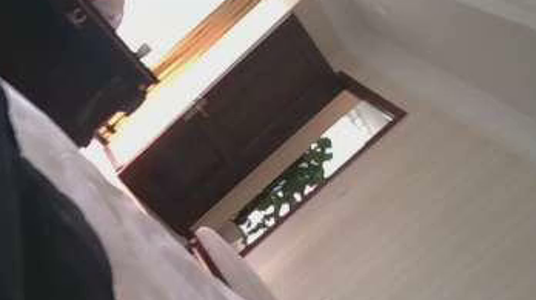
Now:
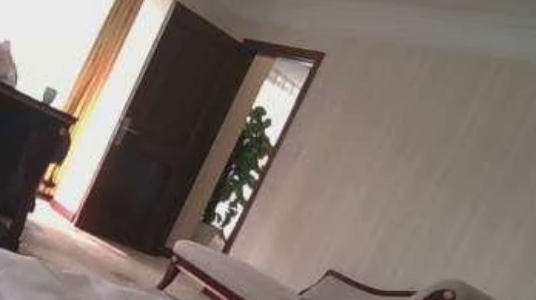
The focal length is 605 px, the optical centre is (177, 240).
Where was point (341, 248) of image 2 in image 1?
[348, 292]
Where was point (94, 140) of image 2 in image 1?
[166, 107]
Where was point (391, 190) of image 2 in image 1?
[414, 259]
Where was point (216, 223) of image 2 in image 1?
[244, 228]
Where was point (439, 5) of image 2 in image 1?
[529, 110]
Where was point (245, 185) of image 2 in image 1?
[285, 204]
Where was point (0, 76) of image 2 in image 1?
[108, 15]
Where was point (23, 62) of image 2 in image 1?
[132, 11]
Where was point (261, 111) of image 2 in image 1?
[327, 143]
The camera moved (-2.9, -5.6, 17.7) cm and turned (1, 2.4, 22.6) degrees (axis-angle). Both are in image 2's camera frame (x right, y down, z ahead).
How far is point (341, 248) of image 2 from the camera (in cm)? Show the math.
Same point in image 1: (348, 292)
Lens distortion: small
With the camera's turn undone = (348, 292) rotated by (-1, -2.4, -22.6) degrees = (330, 238)
Parallax in x = 330 − 341 = -11 px
Pixels from centre = 330 − 177 = 153 px
Depth = (focal length × move right − pixels from centre × move ahead) / parallax = (605 × (-2.9) − 153 × 17.7) / (-11) = (-1754.5 − 2708.1) / (-11) = -4462.6 / (-11) = 405.7 cm
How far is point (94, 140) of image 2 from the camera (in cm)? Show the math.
Same point in image 1: (166, 107)
Lens distortion: small
With the camera's turn undone = (166, 107) rotated by (-1, -2.4, -22.6) degrees = (93, 137)
Parallax in y = 137 − 140 = -3 px, too small to triangulate
Estimated depth ≈ 485.6 cm
